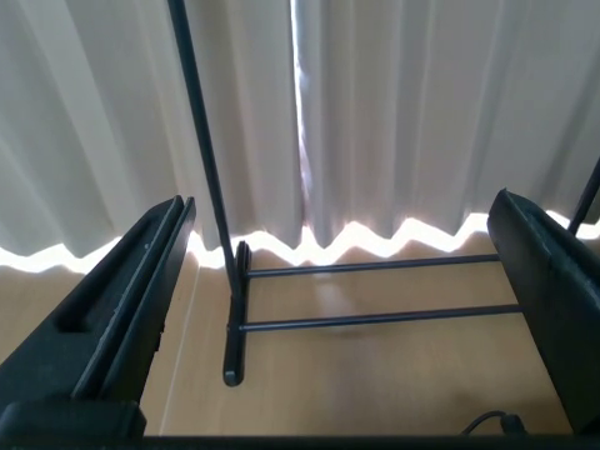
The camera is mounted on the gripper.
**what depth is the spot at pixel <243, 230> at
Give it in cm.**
112.5 centimetres.

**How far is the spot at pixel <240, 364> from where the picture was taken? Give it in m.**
0.880 metres.

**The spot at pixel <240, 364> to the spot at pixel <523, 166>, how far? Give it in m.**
0.820 metres.

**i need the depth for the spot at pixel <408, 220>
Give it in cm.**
110.7 centimetres.

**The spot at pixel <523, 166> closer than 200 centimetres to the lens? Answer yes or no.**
Yes.

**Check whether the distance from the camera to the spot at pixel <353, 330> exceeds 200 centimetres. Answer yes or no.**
No.

